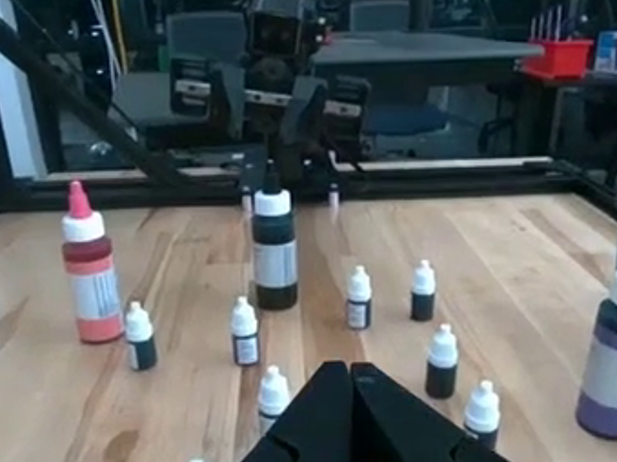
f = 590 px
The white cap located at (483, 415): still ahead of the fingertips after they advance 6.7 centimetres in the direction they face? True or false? True.
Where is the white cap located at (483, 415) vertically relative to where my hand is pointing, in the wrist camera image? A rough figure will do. Down by 11 centimetres.
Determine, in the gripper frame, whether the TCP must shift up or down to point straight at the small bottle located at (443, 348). Down.
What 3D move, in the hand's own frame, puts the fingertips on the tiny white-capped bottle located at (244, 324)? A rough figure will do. Left by 5 centimetres / down by 11 centimetres / forward by 27 centimetres.
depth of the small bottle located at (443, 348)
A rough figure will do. 36 centimetres.
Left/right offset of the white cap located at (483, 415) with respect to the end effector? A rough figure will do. Right by 9 centimetres.
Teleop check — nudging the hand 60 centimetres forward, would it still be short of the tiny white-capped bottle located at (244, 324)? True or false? False.
